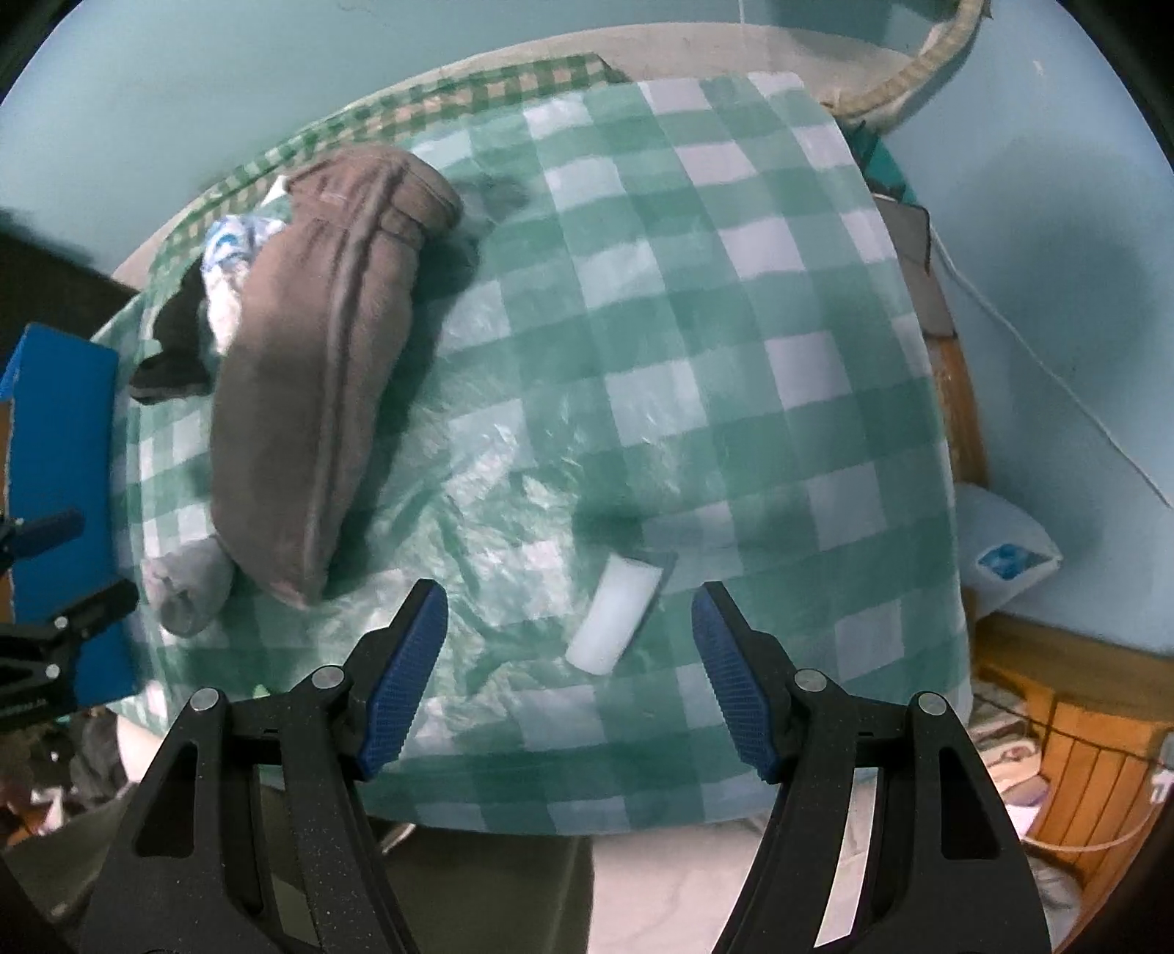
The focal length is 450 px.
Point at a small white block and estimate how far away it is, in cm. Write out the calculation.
Pixel: (613, 617)
Edges: (591, 605), (637, 626)
Apparent size = √((637 − 591)² + (626 − 605)²) = 51 px
Actual size ≈ 1.9 cm
Distance = focal length × actual size ÷ apparent size = 450 × 1.9 ÷ 51 = 16.8 cm
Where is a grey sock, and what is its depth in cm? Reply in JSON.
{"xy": [188, 580], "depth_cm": 16.6}
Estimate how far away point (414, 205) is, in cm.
15.5
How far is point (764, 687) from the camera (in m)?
0.073
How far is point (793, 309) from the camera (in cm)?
17.1
